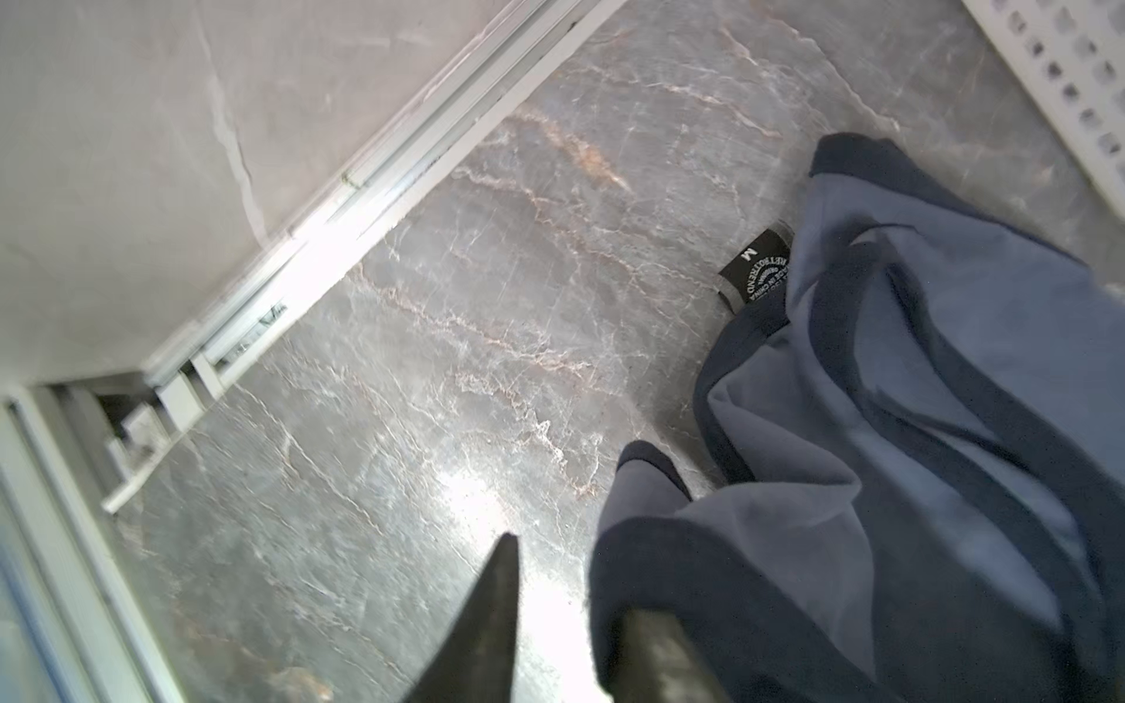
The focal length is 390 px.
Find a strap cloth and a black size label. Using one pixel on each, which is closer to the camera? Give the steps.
Strap cloth: at (913, 396), depth: about 15.0 cm
Black size label: at (754, 268), depth: about 17.8 cm
Compare the depths: 15.0 < 17.8
Answer: strap cloth
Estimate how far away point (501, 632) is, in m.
0.07
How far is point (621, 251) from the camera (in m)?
0.19
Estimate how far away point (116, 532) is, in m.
0.22
